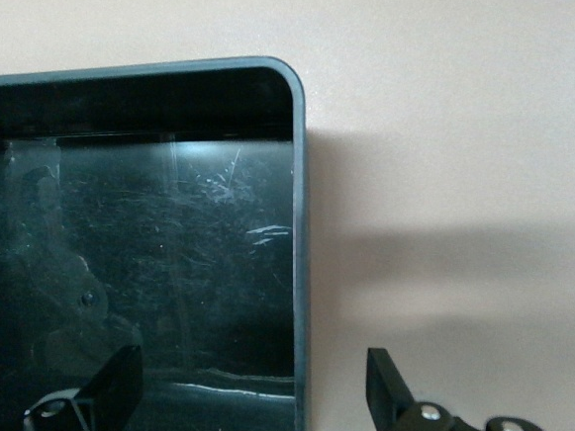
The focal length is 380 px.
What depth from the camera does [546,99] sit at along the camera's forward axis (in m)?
0.200

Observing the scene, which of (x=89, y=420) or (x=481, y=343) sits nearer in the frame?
(x=89, y=420)

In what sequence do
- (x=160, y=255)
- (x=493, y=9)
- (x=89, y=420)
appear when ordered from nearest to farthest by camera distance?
(x=89, y=420) < (x=493, y=9) < (x=160, y=255)

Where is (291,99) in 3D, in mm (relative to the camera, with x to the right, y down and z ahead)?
(2, -46, 153)

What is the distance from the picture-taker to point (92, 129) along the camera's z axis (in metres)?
0.230

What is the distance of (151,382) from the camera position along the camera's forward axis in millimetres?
253

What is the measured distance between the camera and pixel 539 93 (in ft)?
0.657

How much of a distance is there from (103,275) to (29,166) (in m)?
0.090

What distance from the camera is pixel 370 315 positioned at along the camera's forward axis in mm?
226

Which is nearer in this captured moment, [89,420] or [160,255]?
[89,420]

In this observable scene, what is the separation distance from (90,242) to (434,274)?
0.715ft

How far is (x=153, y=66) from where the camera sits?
0.125m

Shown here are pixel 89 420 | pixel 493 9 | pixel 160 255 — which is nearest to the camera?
pixel 89 420

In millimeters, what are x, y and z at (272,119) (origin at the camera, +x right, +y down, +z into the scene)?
(-8, -51, 202)

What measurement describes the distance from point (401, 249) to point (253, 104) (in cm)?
11.7

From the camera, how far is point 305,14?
22.0cm

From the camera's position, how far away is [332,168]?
8.82 inches

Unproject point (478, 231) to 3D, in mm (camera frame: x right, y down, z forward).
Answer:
(105, 9, 211)

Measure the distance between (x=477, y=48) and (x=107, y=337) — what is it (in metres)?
0.286

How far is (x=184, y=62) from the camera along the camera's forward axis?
0.123 meters

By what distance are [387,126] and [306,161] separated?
0.113 meters

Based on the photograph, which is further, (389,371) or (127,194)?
(127,194)
